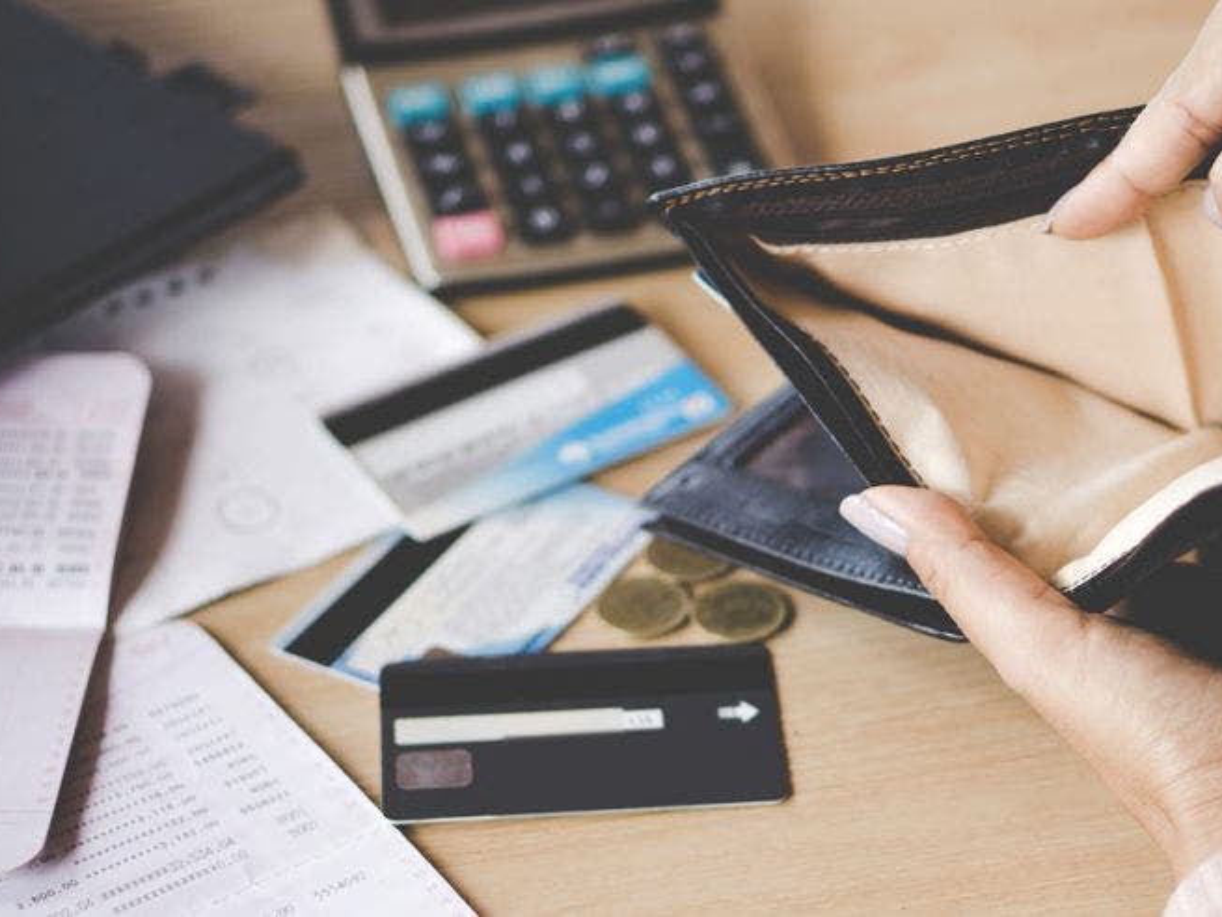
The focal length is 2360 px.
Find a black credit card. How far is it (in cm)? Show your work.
Position in the image: (580, 733)
Edge pixels: (382, 740), (781, 725)
Size in pixels = √((781 - 382)² + (740 - 725)²) = 399 px
Real size ≈ 8.3 cm
Distance = focal length · real size / size in pixels = 2360 · 8.3 / 399 = 49.1 cm
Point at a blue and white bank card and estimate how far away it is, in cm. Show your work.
Position in the image: (528, 418)
Edge pixels: (364, 466), (695, 366)
Size in pixels = √((695 - 364)² + (466 - 366)²) = 346 px
Real size ≈ 8.3 cm
Distance = focal length · real size / size in pixels = 2360 · 8.3 / 346 = 56.6 cm
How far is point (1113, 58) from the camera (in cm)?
69.8
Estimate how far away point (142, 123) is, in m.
0.60
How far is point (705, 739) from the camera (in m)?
0.49
